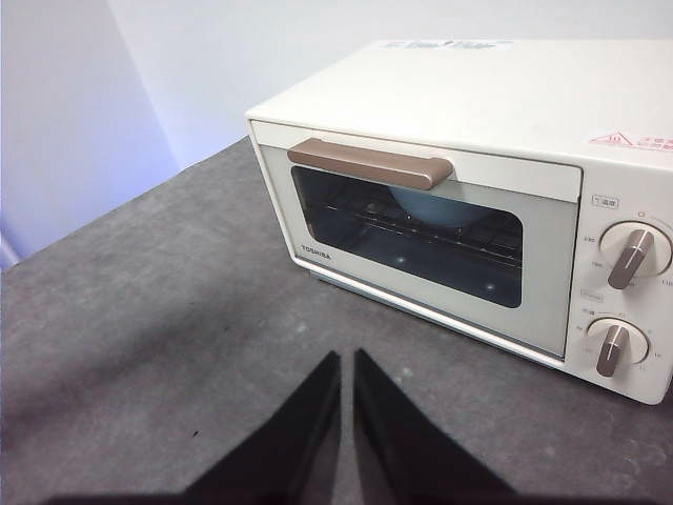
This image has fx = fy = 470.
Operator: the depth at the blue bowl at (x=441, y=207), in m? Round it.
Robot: 0.35m
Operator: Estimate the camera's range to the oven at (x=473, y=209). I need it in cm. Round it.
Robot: 33cm
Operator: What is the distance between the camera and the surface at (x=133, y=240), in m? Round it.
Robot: 0.71m
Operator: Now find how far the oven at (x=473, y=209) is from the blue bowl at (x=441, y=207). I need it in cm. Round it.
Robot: 3cm
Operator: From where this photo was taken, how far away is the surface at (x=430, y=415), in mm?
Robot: 381mm
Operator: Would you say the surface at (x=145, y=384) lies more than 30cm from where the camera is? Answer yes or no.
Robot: yes
